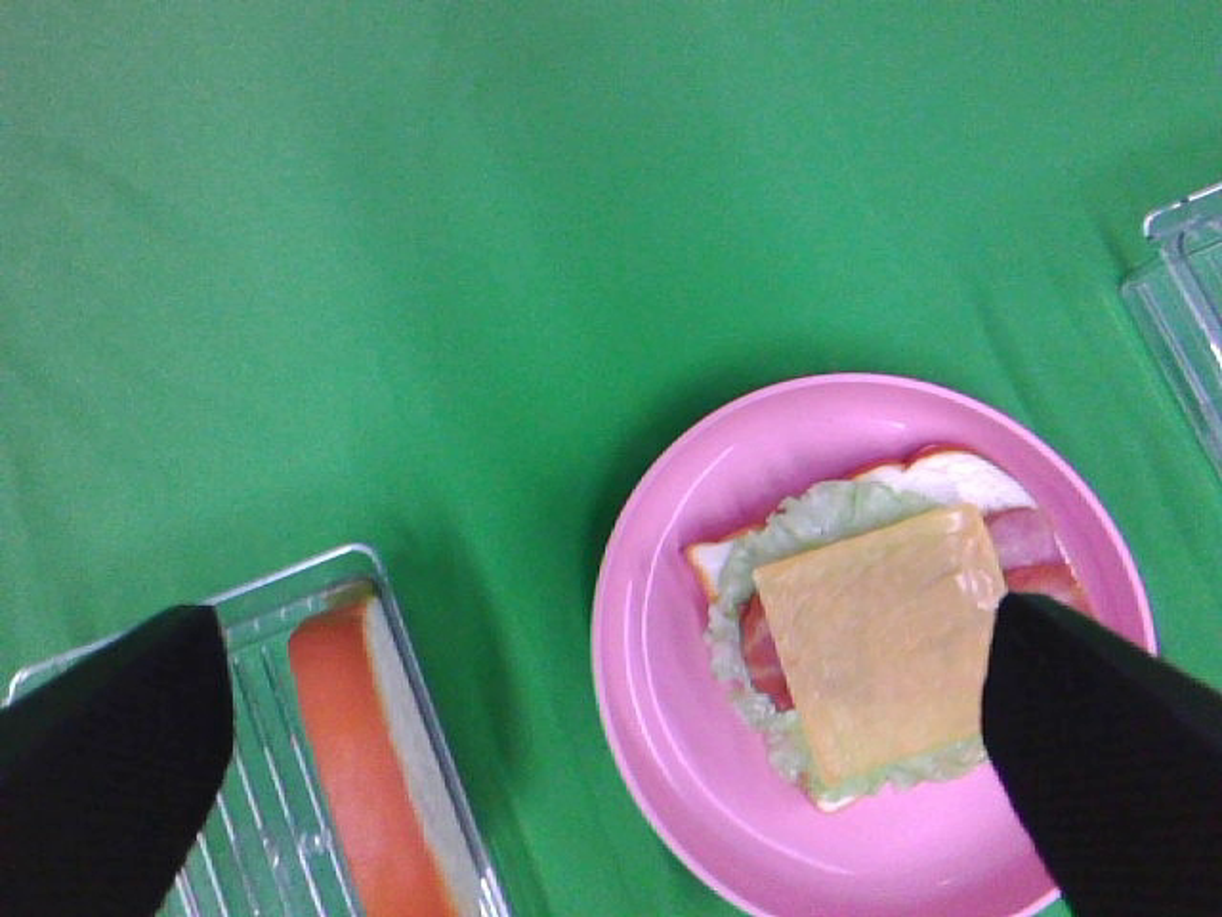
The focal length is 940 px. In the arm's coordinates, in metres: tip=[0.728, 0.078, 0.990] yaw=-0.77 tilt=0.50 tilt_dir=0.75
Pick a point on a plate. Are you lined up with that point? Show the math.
Plate: at (930, 849)
Going straight down, the gripper lands at: (572, 585)
Error right in the image ≈ 0.136 m
Error up in the image ≈ -0.094 m
Image right, in the arm's axes = (cos(yaw), sin(yaw)) = (cos(-0.77), sin(-0.77)) = (0.718, -0.696)
Image up, in the arm's axes = (-sin(yaw), cos(yaw)) = (0.696, 0.718)
Move = error right × image right + error up × image up = 0.136 × (0.718, -0.696) + (-0.094) × (0.696, 0.718) = (0.032, -0.162) m
Target = tip + move = (0.728, 0.078) + (0.032, -0.162) = (0.760, -0.084) m
Distance to move = √(0.032² + (-0.162)²) = 0.165 m
Lined up (within 0.02 m)? 0.165 ≥ 0.02, so no
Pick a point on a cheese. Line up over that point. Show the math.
Cheese: at (881, 616)
Going straight down, the gripper lands at: (572, 585)
Error right in the image ≈ 0.113 m
Error up in the image ≈ -0.007 m
Image right, in the arm's axes = (cos(yaw), sin(yaw)) = (cos(-0.77), sin(-0.77)) = (0.718, -0.696)
Image up, in the arm's axes = (-sin(yaw), cos(yaw)) = (0.696, 0.718)
Move = error right × image right + error up × image up = 0.113 × (0.718, -0.696) + (-0.007) × (0.696, 0.718) = (0.076, -0.084) m
Target = tip + move = (0.728, 0.078) + (0.076, -0.084) = (0.804, -0.006) m
Distance to move = √(0.076² + (-0.084)²) = 0.113 m
Lined up before the move (within 0.02 m)? 0.113 ≥ 0.02, so no
